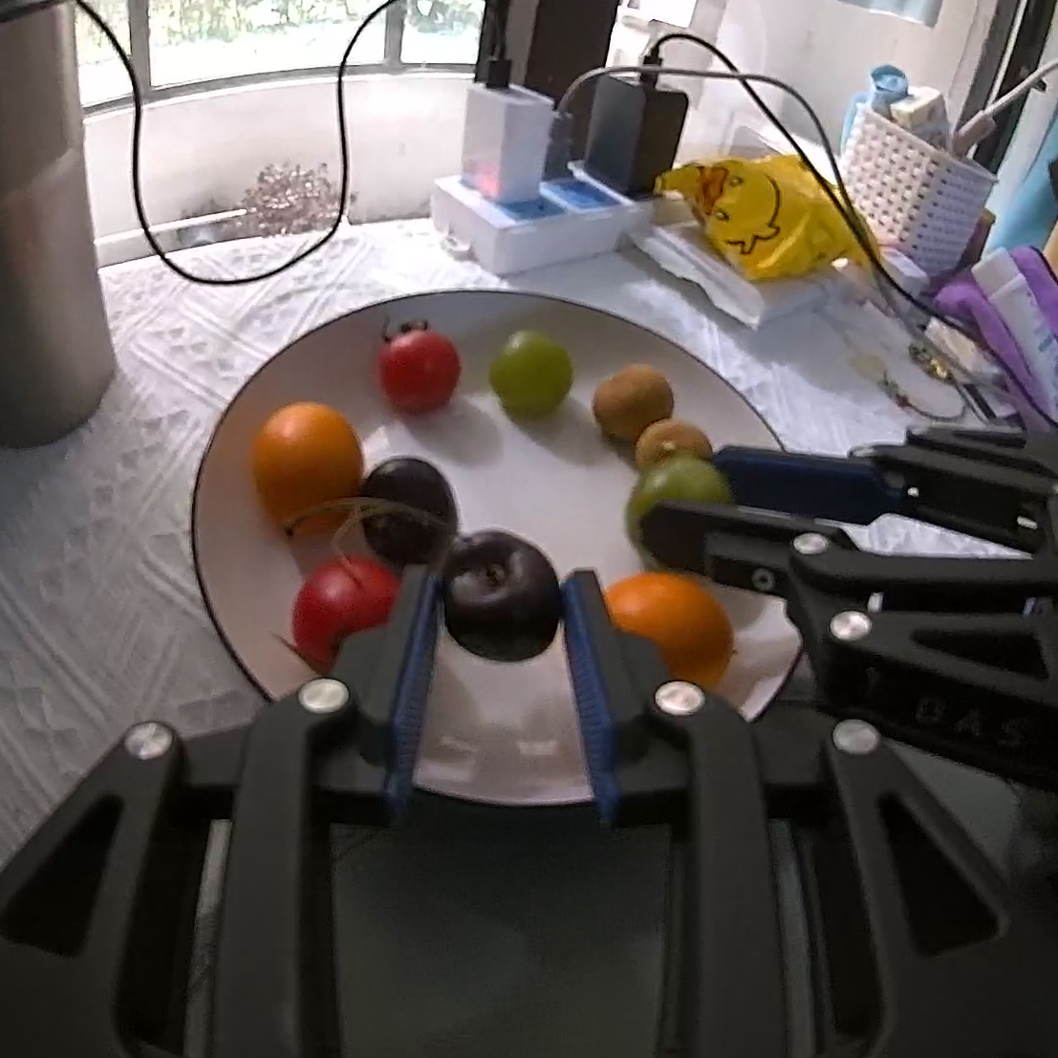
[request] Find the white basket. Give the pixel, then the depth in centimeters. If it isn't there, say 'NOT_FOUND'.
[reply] [916, 194], 29.5 centimetres
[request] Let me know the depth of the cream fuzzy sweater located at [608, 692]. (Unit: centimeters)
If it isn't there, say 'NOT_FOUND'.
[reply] NOT_FOUND
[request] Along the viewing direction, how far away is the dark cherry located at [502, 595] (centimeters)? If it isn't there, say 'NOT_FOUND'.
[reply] That's 11.3 centimetres.
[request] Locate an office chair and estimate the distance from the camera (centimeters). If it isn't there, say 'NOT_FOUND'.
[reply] NOT_FOUND
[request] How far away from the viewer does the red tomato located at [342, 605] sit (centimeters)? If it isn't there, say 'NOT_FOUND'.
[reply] Maybe 11.9 centimetres.
